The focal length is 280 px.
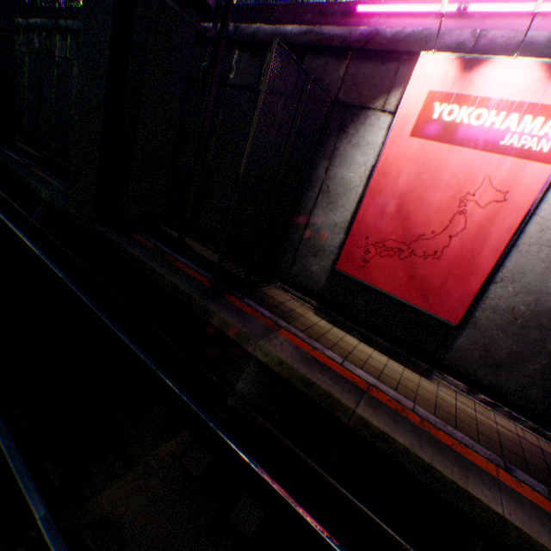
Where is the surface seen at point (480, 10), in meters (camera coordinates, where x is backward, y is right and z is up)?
(-5.12, 3.82, 4.92)

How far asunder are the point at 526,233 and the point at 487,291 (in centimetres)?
122

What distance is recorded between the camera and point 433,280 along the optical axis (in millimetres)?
5348

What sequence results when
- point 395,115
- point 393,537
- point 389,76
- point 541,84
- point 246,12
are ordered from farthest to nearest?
point 246,12 > point 389,76 > point 395,115 > point 541,84 > point 393,537

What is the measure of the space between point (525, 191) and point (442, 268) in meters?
1.70

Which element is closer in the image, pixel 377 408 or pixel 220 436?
pixel 220 436

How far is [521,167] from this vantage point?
14.7 ft

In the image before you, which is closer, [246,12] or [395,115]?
[395,115]

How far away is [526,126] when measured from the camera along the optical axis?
4.39m

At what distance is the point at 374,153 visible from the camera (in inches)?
247

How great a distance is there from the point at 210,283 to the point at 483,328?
6.01 meters

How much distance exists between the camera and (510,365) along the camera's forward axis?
5.40m

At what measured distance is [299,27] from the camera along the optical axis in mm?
6672

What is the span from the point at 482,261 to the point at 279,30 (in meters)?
7.23

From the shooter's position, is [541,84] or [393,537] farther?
[541,84]

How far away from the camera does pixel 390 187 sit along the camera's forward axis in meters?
5.57

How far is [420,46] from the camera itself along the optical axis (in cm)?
540

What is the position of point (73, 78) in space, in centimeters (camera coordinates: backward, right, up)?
(-1312, -961, 937)

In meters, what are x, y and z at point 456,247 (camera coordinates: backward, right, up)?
(-5.08, 3.34, 0.52)

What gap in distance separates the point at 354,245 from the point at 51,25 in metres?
18.3

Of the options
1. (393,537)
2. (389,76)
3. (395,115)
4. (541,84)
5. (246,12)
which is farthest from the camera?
(246,12)

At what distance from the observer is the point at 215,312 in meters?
5.74

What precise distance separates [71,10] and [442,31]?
17.0 meters
